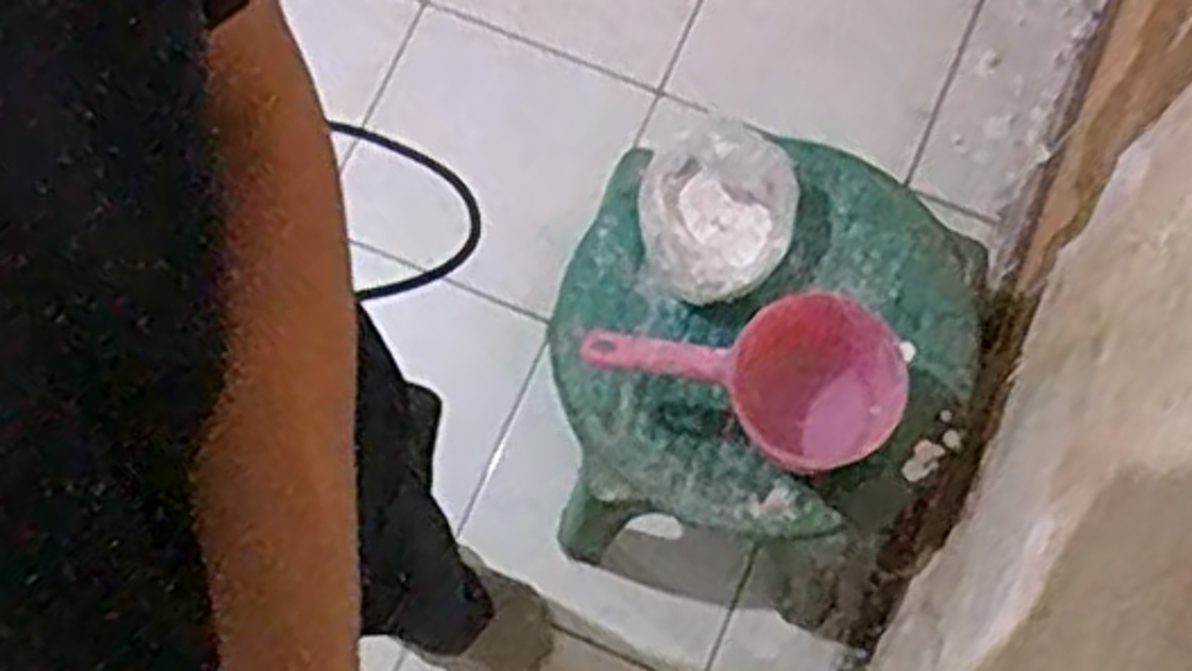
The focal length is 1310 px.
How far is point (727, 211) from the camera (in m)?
1.152
